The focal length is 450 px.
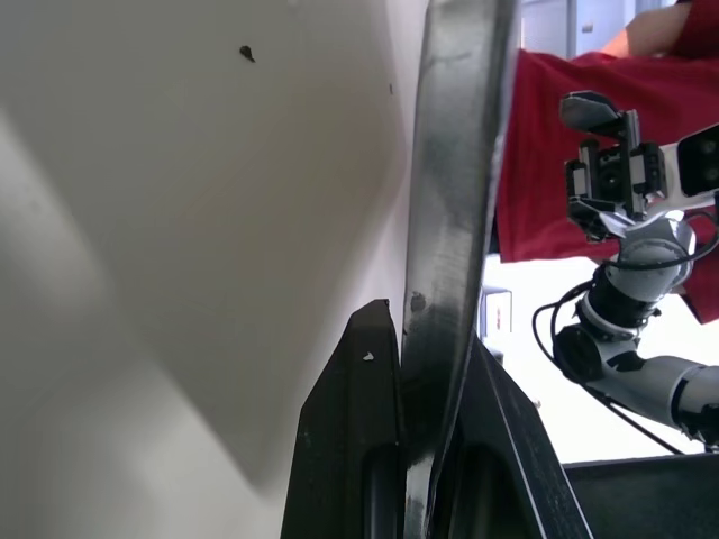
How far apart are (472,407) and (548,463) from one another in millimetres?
12

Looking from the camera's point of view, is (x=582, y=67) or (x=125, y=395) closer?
(x=125, y=395)

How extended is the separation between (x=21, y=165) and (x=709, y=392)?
49.8cm

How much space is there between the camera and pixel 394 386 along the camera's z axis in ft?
0.224

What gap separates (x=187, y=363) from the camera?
0.310 feet

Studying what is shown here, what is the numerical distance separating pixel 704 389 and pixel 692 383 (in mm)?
10

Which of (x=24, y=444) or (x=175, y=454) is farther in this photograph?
(x=175, y=454)

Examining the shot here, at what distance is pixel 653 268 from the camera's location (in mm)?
373

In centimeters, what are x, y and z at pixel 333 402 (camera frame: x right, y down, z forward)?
(-0.4, 2.0, 6.9)

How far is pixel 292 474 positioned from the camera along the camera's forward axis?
6.1 centimetres

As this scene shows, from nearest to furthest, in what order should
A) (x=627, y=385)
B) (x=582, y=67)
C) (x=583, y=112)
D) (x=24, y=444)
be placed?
(x=24, y=444), (x=583, y=112), (x=627, y=385), (x=582, y=67)

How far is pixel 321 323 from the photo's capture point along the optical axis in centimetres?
15.8

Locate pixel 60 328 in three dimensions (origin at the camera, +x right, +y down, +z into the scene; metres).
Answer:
(-0.046, 0.009, 0.067)

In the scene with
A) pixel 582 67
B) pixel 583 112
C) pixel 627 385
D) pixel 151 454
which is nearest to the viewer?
pixel 151 454

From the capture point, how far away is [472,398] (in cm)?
6.7

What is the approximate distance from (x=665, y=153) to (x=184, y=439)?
342 mm

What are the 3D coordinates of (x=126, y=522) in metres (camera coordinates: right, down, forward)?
(-0.042, 0.045, 0.079)

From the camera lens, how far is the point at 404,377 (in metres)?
0.065

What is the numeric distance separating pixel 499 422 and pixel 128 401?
0.064 meters

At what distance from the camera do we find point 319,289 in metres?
0.156

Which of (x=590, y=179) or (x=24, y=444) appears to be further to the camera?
(x=590, y=179)

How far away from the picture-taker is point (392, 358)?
7.4 cm
